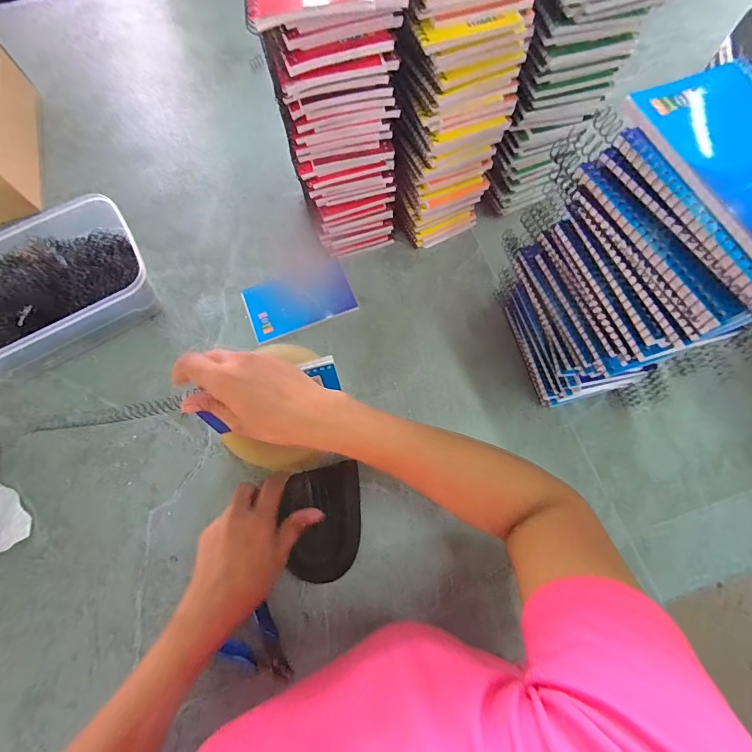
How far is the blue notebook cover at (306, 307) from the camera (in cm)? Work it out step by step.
Edge pixels: (248, 318), (348, 282)
Actual size ≈ 13.4 cm
Apparent size = √((348 - 248)² + (318 - 282)²) = 106 px
Focal length ≈ 390 px
Depth = focal length × actual size / apparent size = 390 × 13.4 / 106 = 49.3 cm
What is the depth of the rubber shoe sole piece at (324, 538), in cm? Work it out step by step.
Edge pixels: (319, 467), (319, 584)
Actual size ≈ 12.1 cm
Apparent size = 584 - 467 = 117 px
Depth = focal length × actual size / apparent size = 390 × 12.1 / 117 = 40.3 cm
